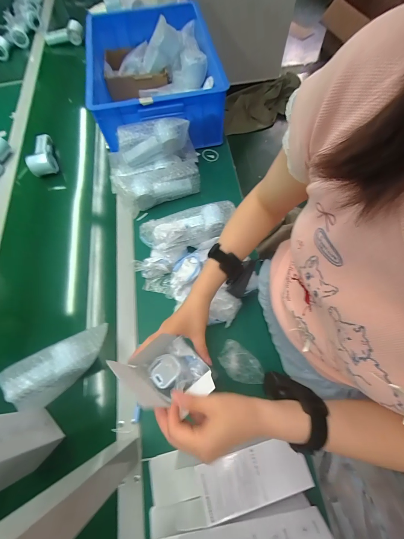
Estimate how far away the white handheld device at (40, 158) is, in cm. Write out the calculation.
Endpoints: (37, 135), (47, 175)
True size: about 11.9 cm
Size in the image = sqrt((47 - 37)^2 + (175 - 135)^2) = 41 px
Focal length: about 240 px
Distance from the camera = focal length * true size / size in the image = 240 * 11.9 / 41 = 69.7 cm
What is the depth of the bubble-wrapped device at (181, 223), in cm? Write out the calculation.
Endpoints: (140, 239), (235, 210)
True size: about 23.2 cm
Size in the image = sqrt((235 - 140)^2 + (239 - 210)^2) = 99 px
Distance from the camera = focal length * true size / size in the image = 240 * 23.2 / 99 = 56.2 cm
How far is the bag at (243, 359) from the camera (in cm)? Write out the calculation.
Endpoints: (221, 350), (262, 383)
True size: about 10.2 cm
Size in the image = sqrt((262 - 221)^2 + (383 - 350)^2) = 53 px
Distance from the camera = focal length * true size / size in the image = 240 * 10.2 / 53 = 46.2 cm
